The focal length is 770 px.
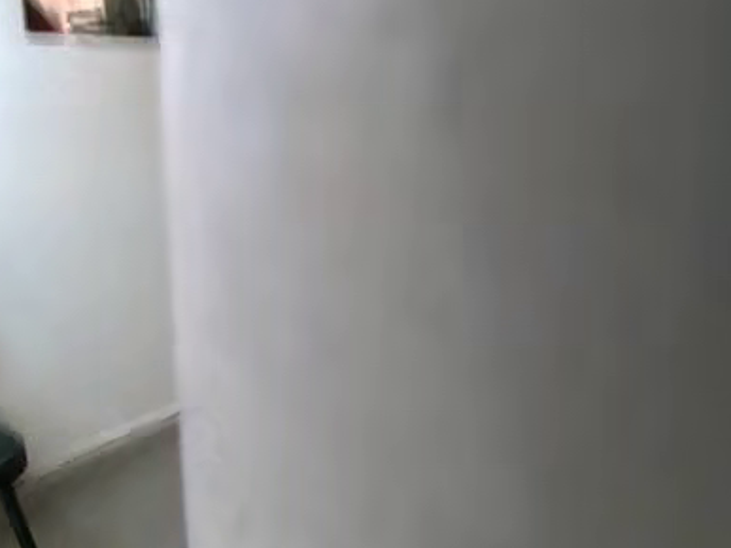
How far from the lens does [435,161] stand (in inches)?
1.33

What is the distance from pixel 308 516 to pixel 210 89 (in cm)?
2.7

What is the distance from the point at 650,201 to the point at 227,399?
0.100 ft

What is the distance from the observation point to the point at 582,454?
0.120ft

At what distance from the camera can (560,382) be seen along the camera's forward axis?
35 mm

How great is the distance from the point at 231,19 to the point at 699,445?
0.110ft

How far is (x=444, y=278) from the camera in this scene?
0.035 meters

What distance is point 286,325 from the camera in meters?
0.046

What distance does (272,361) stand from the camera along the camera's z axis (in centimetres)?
4.7

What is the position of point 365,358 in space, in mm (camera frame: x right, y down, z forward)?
(0, 5, 41)

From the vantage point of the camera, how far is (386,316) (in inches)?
1.57

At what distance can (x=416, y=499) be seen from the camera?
0.038m

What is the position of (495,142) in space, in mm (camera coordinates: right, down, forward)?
(6, -6, 33)

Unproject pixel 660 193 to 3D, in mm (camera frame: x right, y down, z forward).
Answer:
(12, -3, 32)

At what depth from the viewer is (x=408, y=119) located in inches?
1.33

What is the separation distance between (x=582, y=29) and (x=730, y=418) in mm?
19
